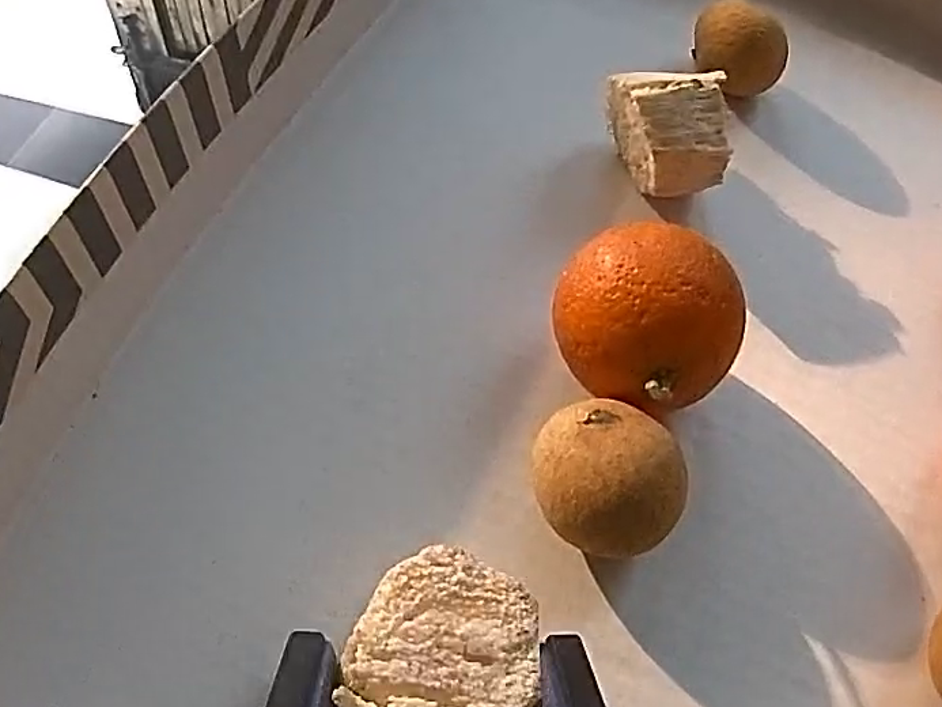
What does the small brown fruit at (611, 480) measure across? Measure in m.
0.024 m
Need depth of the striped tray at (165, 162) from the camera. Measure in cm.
Estimated at 13.8 cm.
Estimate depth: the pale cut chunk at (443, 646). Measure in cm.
Close to 11.5 cm.
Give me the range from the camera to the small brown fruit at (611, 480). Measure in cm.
That's 12.1 cm.
